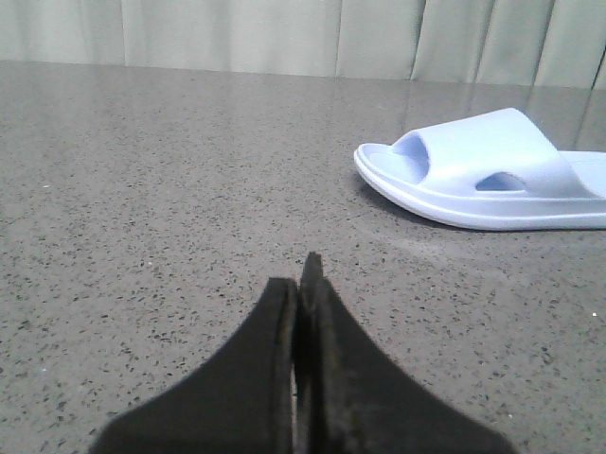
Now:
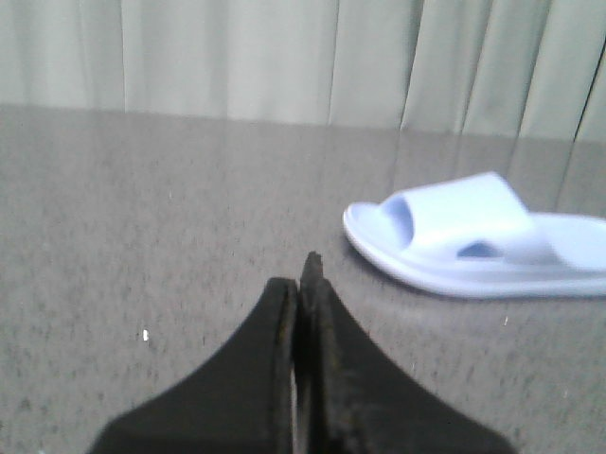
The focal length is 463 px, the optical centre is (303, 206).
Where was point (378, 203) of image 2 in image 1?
[389, 144]
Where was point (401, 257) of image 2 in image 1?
[416, 191]
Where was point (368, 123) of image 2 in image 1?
[377, 74]
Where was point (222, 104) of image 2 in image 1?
[224, 56]
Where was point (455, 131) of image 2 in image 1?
[468, 81]
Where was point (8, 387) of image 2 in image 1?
[8, 312]
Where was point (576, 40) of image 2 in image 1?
out of view
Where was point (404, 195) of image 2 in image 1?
[418, 132]
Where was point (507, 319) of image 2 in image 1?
[529, 248]
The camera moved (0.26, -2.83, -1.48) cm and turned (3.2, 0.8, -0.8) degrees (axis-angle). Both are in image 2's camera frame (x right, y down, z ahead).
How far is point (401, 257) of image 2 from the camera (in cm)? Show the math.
Same point in image 1: (416, 191)
Lens distortion: small
Without the rotation = (416, 191) rotated by (-3.2, -0.8, 0.8) degrees = (409, 218)
Disparity in y = 218 − 257 = -39 px
Pixels from centre = 218 − 206 = 12 px
Depth = (focal length × move down − pixels from centre × move ahead) / disparity = (463 × (-2.83) − 12 × (-1.48)) / (-39) = (-1310.29 − (-17.76)) / (-39) = -1292.53 / (-39) = 33.1 cm
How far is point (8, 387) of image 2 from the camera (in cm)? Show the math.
Same point in image 1: (8, 312)
Lens distortion: small
Without the rotation = (8, 312) rotated by (-3.2, -0.8, 0.8) degrees = (-7, 336)
Disparity in y = 336 − 387 = -51 px
Pixels from centre = 336 − 206 = 130 px
Depth = (focal length × move down − pixels from centre × move ahead) / disparity = (463 × (-2.83) − 130 × (-1.48)) / (-51) = (-1310.29 − (-192.4)) / (-51) = -1117.89 / (-51) = 21.9 cm
